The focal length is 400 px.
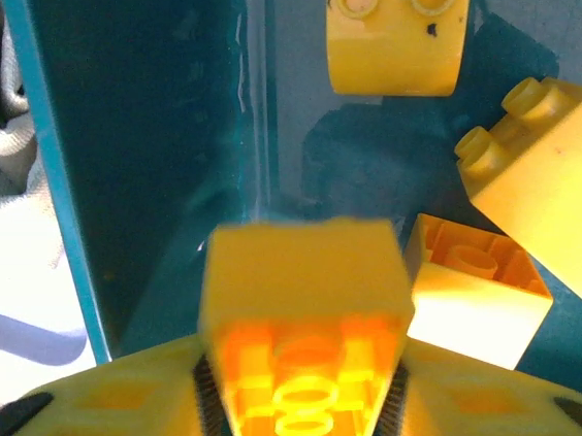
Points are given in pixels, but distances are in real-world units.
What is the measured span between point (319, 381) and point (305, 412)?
0.044 feet

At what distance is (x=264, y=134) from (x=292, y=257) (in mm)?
71

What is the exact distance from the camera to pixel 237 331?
62 millimetres

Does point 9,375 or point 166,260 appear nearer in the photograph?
point 166,260

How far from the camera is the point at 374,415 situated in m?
0.082

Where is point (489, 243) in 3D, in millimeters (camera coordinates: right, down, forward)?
(54, 7, 109)

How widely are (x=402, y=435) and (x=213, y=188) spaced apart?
0.297 ft

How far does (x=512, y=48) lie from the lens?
0.336ft

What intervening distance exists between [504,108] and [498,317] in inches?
2.18

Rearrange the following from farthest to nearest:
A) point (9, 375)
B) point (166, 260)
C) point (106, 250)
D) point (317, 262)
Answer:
point (9, 375) > point (166, 260) > point (106, 250) > point (317, 262)

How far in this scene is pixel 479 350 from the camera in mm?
102

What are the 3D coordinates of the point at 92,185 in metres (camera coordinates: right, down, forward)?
(-0.042, -0.007, 0.085)

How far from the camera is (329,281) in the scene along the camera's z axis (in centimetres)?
6.5

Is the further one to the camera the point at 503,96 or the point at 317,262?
the point at 503,96

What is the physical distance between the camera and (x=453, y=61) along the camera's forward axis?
0.092m

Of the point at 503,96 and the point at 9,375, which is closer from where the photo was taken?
the point at 503,96

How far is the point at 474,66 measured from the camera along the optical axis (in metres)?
0.106

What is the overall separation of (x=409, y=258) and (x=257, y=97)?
6.7cm

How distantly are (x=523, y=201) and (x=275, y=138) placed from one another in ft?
0.243

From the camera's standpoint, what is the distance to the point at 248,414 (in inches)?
3.21

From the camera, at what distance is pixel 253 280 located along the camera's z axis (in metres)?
0.065

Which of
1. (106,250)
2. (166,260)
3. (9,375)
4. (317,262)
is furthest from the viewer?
(9,375)

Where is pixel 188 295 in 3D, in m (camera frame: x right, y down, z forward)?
(-0.033, 0.025, 0.129)
